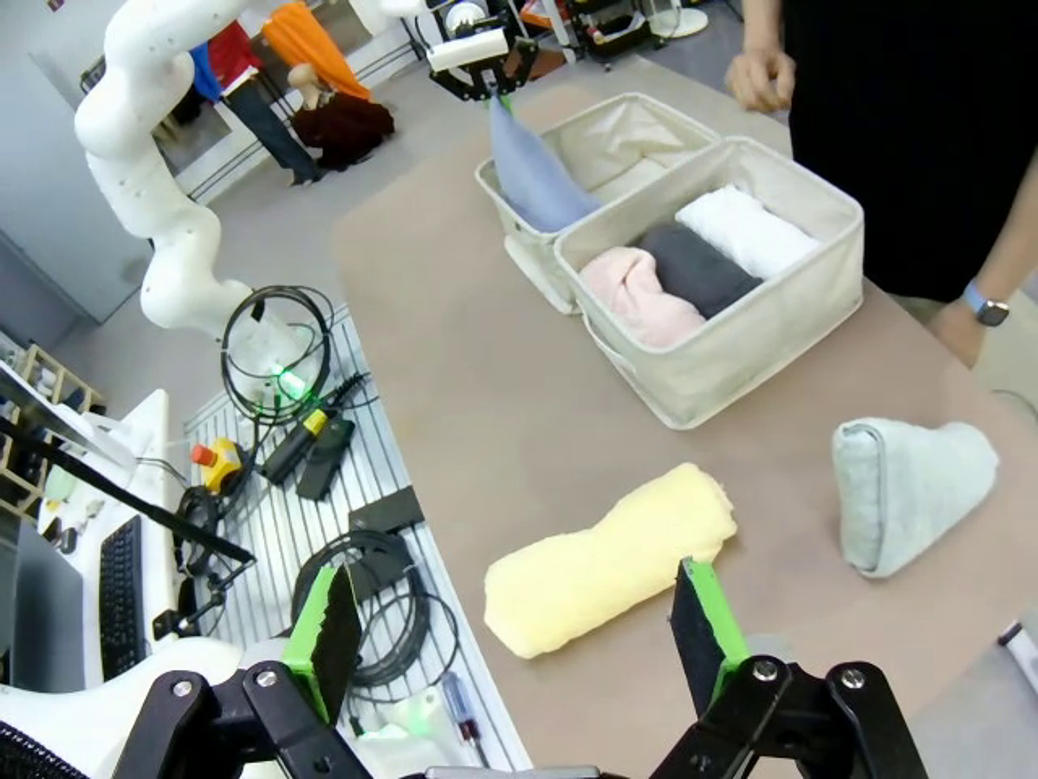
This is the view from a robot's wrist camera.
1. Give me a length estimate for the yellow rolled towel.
24 cm.
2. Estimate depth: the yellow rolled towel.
49 cm.
